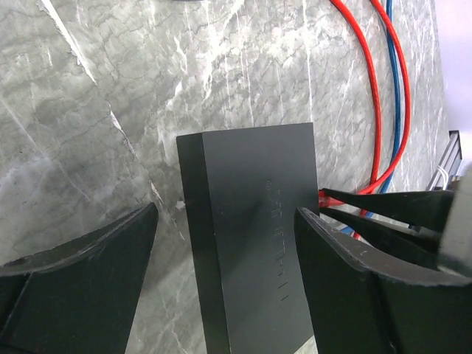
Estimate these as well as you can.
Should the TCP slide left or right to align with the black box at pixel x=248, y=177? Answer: right
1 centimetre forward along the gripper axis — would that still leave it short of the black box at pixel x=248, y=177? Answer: yes
